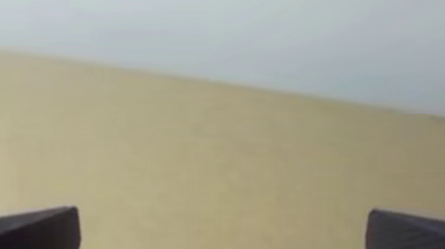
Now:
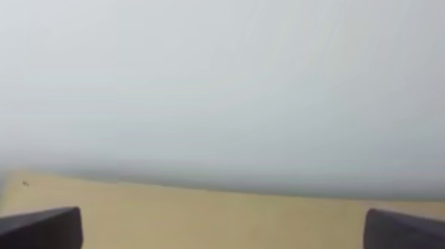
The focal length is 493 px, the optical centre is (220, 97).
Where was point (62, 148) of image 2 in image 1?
[19, 44]
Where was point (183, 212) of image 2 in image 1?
[144, 85]
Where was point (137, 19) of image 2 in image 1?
out of view
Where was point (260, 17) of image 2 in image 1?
out of view
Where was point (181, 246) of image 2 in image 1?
[141, 108]
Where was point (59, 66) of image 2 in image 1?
out of view
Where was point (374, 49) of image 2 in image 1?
out of view
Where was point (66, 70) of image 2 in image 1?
out of view
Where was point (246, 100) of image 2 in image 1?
out of view
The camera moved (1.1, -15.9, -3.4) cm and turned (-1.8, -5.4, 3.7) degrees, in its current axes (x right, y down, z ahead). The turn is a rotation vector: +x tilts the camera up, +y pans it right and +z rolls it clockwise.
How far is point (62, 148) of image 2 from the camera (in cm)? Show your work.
Same point in image 1: (19, 44)
Lens distortion: too large to triangulate
Depth ≈ 72.0 cm
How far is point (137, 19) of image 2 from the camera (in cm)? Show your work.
Same point in image 1: out of view, so can't triangulate
Depth ≈ 63.5 cm
